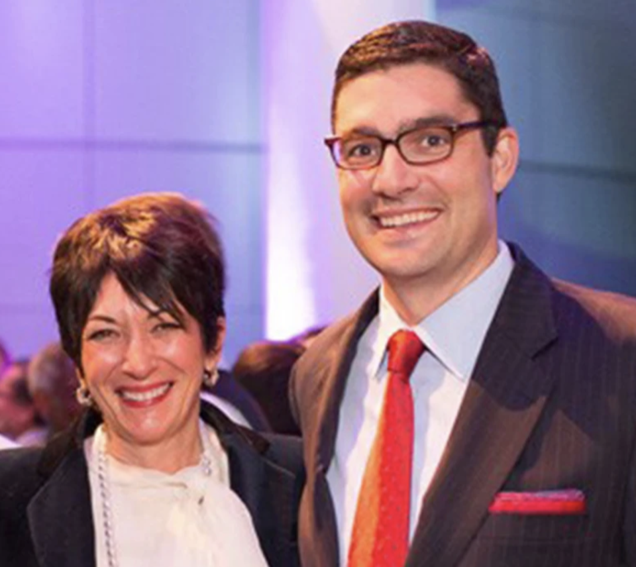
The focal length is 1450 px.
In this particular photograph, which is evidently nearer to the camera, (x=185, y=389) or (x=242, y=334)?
(x=185, y=389)

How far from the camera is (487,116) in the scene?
2543 mm

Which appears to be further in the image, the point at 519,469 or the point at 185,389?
the point at 185,389

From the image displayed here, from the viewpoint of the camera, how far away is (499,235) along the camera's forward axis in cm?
573

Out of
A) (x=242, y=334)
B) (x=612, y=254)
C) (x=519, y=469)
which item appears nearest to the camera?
(x=519, y=469)

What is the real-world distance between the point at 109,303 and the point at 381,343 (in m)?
0.52

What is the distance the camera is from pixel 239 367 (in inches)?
172

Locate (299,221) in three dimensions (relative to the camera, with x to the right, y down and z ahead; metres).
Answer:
(-0.08, -0.28, 6.50)

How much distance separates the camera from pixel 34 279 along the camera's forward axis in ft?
29.6

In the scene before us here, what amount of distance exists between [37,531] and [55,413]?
160 centimetres

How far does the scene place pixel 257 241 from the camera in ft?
30.1

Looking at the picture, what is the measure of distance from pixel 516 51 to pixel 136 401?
10.9 feet

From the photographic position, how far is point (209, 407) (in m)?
2.99

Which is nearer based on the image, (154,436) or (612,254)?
(154,436)

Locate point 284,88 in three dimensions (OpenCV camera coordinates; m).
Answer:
(-0.15, -0.85, 6.27)

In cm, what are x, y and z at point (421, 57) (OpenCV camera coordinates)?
(18, -40, 253)

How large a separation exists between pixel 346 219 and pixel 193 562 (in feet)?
2.38

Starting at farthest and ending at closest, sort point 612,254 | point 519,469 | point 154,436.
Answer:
point 612,254 > point 154,436 > point 519,469

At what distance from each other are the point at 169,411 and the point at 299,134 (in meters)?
3.59

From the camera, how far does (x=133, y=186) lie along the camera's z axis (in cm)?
911

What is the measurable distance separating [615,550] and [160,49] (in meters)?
7.07

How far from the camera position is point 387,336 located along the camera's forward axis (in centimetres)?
259

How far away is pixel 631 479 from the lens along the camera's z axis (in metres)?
2.25
